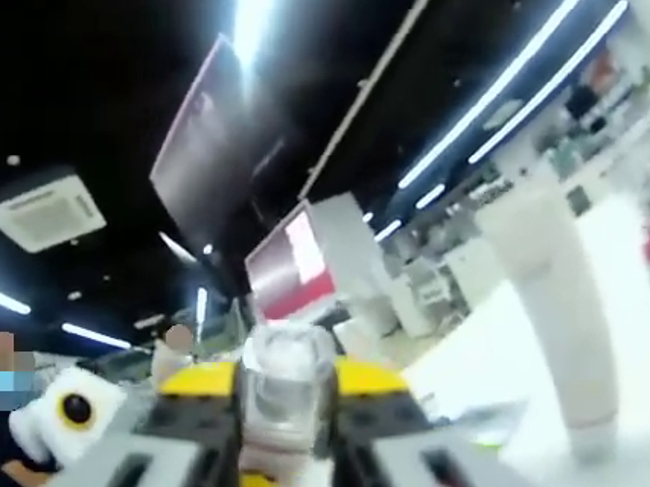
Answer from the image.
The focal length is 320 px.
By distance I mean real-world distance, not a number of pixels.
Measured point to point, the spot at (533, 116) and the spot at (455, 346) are 5.37 m apart.
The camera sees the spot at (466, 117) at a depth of 4.34 m.
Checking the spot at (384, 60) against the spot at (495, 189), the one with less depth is the spot at (384, 60).
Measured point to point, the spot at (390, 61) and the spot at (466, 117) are 2.17 m apart.
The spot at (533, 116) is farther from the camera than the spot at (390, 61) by 1.37 m.
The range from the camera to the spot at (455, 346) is 0.56 m.
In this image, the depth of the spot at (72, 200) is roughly 2.06 m.
